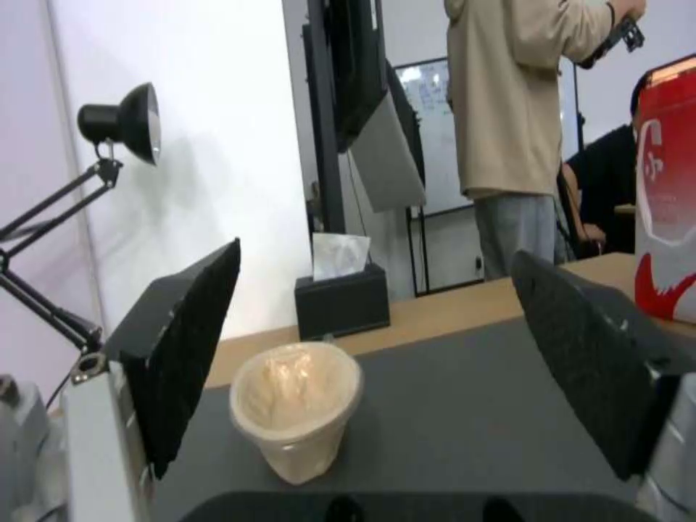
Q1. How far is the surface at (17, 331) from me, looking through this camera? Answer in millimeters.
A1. 823 millimeters.

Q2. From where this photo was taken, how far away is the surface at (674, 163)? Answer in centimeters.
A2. 47.6 centimeters.

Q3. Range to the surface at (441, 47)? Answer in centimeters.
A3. 307.2 centimeters.

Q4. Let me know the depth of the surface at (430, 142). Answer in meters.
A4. 2.901 meters.

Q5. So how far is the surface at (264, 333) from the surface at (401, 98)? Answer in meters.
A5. 1.349 meters.

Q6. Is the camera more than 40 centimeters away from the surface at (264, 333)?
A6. Yep.

